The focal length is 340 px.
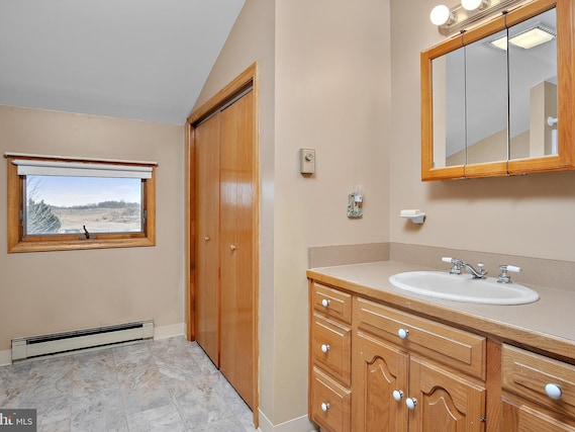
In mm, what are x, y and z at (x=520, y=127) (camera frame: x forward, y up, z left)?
(1397, 363, -965)

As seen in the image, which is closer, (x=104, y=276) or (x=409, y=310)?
(x=409, y=310)

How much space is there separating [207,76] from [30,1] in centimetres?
109

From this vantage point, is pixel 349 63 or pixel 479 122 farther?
pixel 349 63

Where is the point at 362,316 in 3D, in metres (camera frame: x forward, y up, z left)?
(1.43, -0.42, -0.32)

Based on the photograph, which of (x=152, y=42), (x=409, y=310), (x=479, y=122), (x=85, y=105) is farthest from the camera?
(x=85, y=105)

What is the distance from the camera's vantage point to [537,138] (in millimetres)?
1339

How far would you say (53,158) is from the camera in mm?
2678

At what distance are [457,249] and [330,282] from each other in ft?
2.15

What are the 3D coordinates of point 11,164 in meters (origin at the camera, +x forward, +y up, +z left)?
(2.56, 0.39, 2.07)

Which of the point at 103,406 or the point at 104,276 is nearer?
the point at 103,406

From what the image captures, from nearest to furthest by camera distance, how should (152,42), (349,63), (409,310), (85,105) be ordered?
(409,310), (349,63), (152,42), (85,105)

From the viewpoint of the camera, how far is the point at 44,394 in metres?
2.17

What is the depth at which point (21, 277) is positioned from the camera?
2621mm

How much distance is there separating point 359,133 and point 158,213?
2003 mm

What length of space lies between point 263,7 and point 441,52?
37.6 inches

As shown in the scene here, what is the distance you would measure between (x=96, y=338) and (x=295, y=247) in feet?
6.93

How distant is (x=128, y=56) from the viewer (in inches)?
93.3

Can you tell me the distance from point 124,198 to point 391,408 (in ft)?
8.77

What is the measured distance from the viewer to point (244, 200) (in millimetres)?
2047

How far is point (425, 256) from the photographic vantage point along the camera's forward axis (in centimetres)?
182

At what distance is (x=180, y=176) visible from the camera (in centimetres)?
317

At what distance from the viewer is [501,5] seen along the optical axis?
4.81ft
